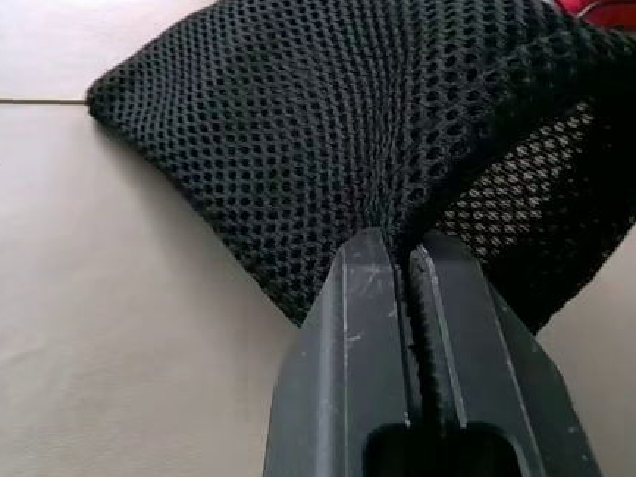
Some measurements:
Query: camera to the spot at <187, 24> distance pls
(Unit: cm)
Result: 17.6 cm.
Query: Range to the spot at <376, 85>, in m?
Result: 0.128 m.
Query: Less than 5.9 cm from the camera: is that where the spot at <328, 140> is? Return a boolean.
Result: False
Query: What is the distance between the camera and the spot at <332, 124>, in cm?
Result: 13.7 cm.
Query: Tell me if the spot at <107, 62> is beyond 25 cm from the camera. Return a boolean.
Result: False
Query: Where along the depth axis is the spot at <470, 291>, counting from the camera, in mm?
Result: 72 mm.
